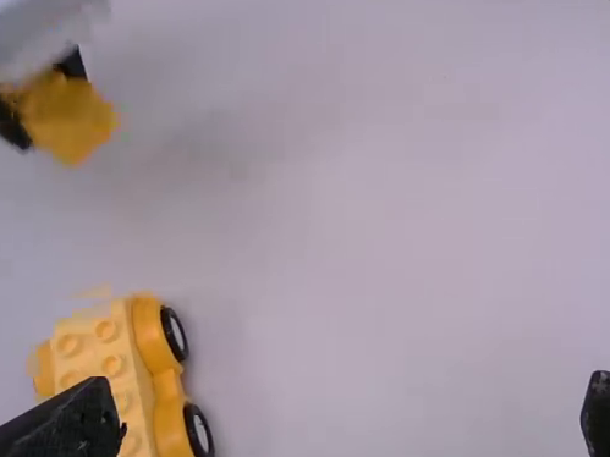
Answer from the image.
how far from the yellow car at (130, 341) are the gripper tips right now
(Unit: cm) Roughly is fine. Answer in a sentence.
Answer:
Distance from the claw tips to the yellow car at (130, 341) is estimated at 14 cm.
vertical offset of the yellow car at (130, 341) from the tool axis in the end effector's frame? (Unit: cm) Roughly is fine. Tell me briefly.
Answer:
Shift 6 cm down.
